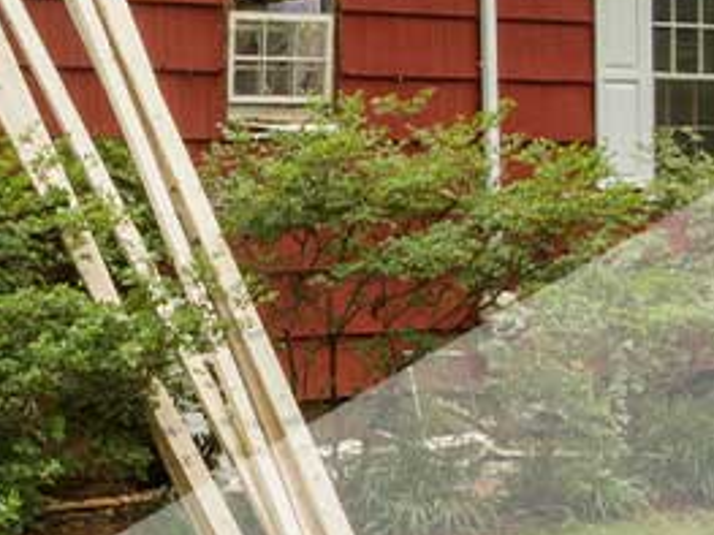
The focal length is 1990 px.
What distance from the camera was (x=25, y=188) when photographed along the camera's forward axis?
6.83 metres

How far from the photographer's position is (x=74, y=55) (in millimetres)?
8824

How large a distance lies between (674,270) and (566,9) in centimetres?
250

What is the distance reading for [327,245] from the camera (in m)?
8.24

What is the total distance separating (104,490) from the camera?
26.5 ft

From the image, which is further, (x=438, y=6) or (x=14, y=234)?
(x=438, y=6)

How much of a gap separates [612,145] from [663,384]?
245 centimetres

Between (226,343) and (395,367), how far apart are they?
1.31m

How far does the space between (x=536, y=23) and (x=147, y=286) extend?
15.3 feet

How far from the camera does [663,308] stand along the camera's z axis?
28.0ft

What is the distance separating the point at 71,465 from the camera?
268 inches

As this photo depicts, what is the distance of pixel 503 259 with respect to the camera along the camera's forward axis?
8107 mm

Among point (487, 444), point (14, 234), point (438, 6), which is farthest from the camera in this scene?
point (438, 6)

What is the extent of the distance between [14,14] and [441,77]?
3.60 m

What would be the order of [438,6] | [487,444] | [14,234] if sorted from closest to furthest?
[14,234], [487,444], [438,6]

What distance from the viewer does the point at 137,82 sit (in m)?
7.62

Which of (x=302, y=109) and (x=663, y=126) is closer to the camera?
(x=302, y=109)

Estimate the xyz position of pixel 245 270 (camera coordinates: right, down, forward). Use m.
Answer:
(-0.45, 0.01, 8.16)

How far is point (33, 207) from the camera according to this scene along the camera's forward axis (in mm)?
6798

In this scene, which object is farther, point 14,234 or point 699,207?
point 699,207

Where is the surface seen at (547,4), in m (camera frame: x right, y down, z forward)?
(1.01, -1.42, 10.91)

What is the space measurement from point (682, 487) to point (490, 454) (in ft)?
3.07

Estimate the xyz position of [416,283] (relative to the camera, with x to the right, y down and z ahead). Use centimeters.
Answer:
(23, 6, 815)
